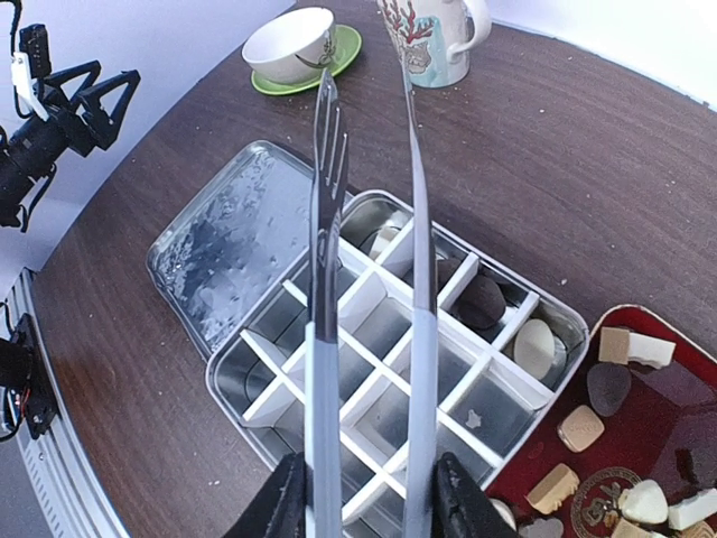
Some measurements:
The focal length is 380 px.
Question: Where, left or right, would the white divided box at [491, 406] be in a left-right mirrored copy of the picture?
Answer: left

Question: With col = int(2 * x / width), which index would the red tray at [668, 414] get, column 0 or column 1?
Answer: column 1

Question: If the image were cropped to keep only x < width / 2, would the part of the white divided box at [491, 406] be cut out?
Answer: yes

